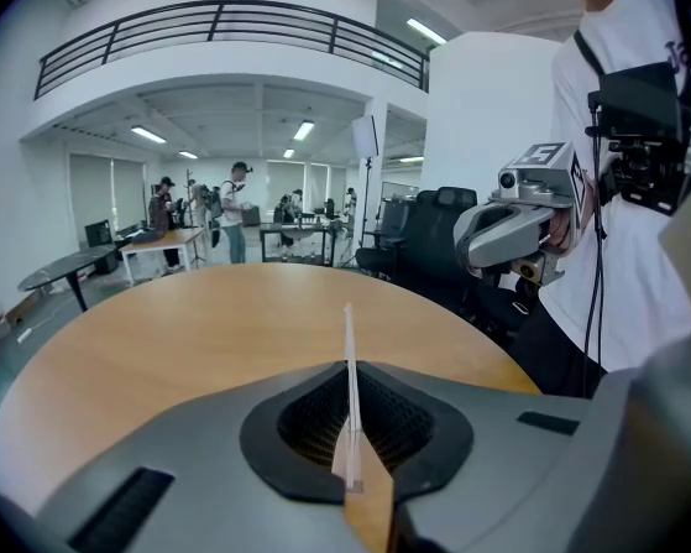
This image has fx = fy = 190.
- point (241,130) depth from viewpoint (inches): 117.1
- z offset point (423,121) from point (453,207) (inches): 34.8
- nearer the camera, point (375,314) or point (391,215): point (375,314)
- point (312,334) depth value (inches): 12.7
- point (341,319) camera distance (inches): 14.5
- direct distance point (453,207)–point (423,121) (inches): 75.9
- point (341,319) to point (241,130) dist (inches): 179.7
- point (312,334) distance from point (391,215) (inches): 73.1
